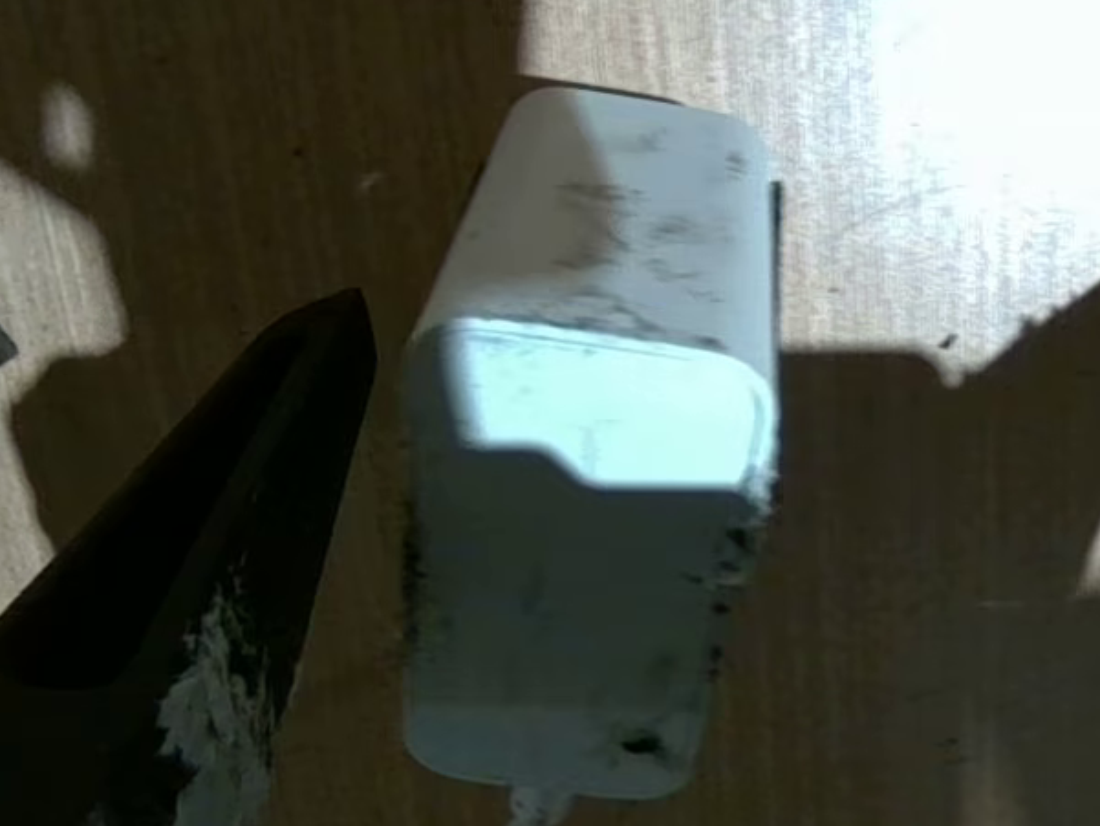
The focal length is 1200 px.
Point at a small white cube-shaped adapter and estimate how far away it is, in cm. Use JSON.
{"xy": [630, 546], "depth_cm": 10.0}
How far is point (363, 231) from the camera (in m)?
0.152
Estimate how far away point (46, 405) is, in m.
0.159
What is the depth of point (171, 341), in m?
0.156
